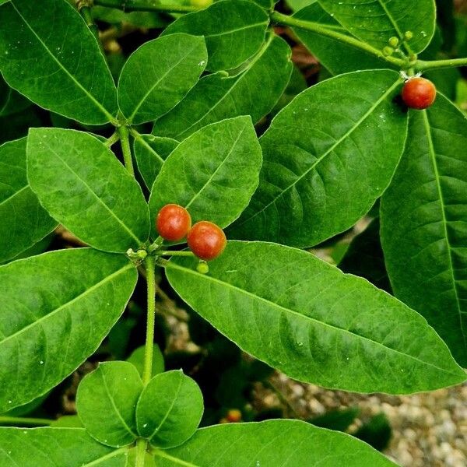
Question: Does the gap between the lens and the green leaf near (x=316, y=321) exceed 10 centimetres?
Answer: Yes.

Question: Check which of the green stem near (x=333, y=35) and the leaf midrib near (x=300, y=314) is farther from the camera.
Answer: green stem

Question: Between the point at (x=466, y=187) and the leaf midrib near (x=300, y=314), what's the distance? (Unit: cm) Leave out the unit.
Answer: 5.7

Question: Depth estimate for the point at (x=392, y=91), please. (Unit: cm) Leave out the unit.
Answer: 22.5

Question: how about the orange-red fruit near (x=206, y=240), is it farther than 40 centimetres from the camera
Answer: No.

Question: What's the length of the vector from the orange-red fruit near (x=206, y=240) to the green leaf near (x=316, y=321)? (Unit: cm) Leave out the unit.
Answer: 2.6

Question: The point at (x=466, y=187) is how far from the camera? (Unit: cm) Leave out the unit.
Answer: 23.0

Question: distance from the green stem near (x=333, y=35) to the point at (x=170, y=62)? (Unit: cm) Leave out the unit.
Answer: 3.7

